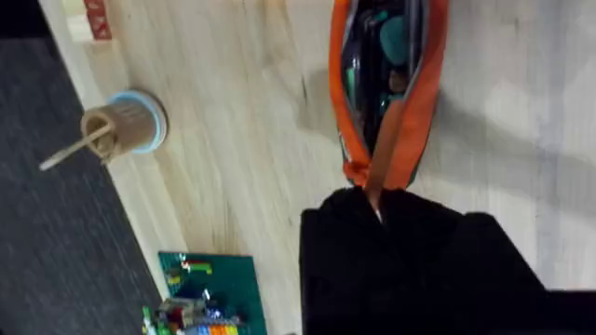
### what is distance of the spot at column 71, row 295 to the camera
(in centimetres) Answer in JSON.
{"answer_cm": 208.2}

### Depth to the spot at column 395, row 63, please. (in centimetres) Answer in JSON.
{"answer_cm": 31.2}

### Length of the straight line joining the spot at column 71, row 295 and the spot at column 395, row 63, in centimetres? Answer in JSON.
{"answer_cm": 245.8}

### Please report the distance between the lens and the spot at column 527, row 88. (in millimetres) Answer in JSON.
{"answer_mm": 330}

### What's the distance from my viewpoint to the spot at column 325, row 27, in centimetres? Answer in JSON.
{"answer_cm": 35.5}

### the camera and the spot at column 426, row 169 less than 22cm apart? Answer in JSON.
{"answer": false}

